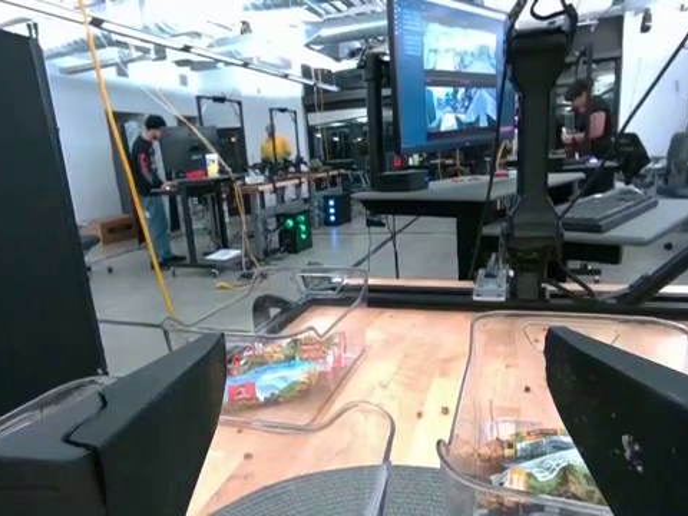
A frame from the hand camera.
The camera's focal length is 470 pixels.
Depth reading at the surface at 194,141? A rough figure will do. It's roughly 13 ft from the lens.
depth from camera for the surface at 310,189
A rough figure will do. 16 ft from the camera.
Which is closer: the surface at 50,311, the surface at 467,45? That would be the surface at 467,45.
Give the depth of the surface at 333,161 relative to the camera. A rough figure will do. I'd estimate 17 ft.
camera to the surface at 330,208 distance pls
A rough figure will do. 17 ft or so.
distance camera the surface at 324,36
A rough figure will do. Roughly 16 ft from the viewpoint.
Distance of the surface at 194,141 relative to the surface at 467,45? A rough figure will do. They're about 10 ft apart.
